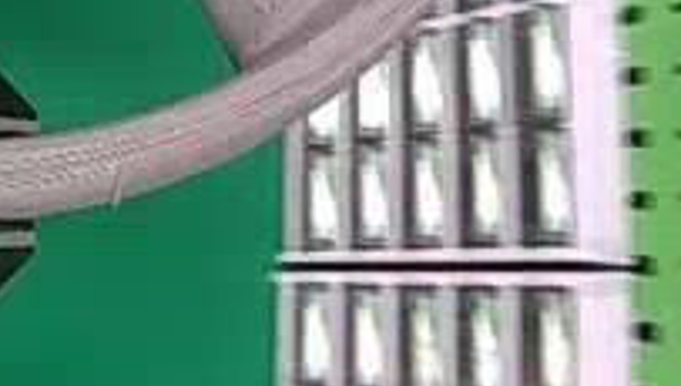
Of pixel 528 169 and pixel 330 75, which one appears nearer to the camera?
pixel 330 75

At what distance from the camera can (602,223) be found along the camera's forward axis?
19.27 inches

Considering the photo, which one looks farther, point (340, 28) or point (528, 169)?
point (528, 169)

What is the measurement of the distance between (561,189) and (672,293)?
6.70 inches

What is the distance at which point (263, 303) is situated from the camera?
53.2 centimetres

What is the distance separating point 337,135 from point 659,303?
272mm

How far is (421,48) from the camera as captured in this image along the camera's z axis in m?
0.507

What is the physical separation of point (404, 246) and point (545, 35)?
0.542 ft

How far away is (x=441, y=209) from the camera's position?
19.11 inches

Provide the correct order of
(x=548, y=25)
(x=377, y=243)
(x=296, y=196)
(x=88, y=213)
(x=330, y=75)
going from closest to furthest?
1. (x=330, y=75)
2. (x=88, y=213)
3. (x=548, y=25)
4. (x=377, y=243)
5. (x=296, y=196)

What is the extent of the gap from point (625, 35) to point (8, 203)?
555mm

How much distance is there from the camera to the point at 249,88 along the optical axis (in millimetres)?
141

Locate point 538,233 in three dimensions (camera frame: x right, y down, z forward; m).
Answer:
(0.122, 0.025, 0.452)

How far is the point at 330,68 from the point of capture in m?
0.146

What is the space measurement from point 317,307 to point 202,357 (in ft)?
0.290

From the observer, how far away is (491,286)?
1.497 feet

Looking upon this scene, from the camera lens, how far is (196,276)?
1.586ft

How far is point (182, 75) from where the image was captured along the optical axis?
19.07 inches

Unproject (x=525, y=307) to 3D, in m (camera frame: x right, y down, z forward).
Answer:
(0.112, 0.069, 0.444)

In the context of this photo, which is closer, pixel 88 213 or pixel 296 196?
pixel 88 213

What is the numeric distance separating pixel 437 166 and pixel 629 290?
0.187 m

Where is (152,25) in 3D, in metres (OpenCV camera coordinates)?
(-0.122, -0.109, 0.466)

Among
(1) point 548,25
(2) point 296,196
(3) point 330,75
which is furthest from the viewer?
(2) point 296,196
